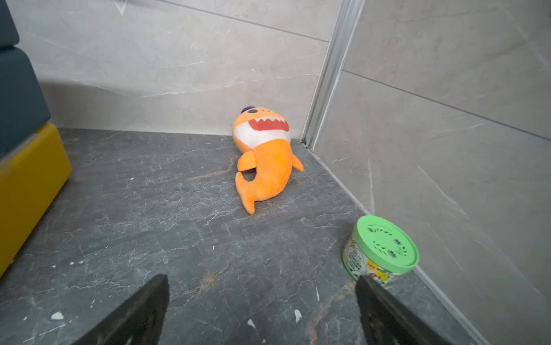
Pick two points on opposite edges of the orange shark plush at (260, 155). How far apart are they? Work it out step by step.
Real size ~ 10.0 cm
Edges: (237, 164), (290, 146)
Size in pixels = sqrt((290 - 237)**2 + (164 - 146)**2) = 56 px
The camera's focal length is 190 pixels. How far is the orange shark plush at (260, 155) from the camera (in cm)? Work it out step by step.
Distance from the camera = focal length * real size / size in pixels = 190 * 10.0 / 56 = 33.9 cm
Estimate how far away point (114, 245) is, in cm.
21.4
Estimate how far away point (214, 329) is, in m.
0.172
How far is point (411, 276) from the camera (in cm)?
25.4
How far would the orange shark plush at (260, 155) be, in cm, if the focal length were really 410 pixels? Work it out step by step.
Distance from the camera = focal length * real size / size in pixels = 410 * 10.0 / 56 = 73.2 cm
